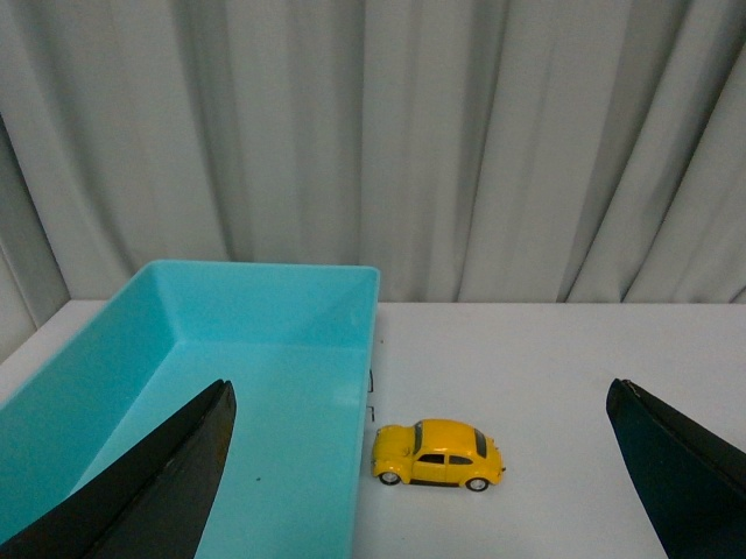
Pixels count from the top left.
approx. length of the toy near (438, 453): 10.4 cm
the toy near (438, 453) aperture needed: 5.1 cm
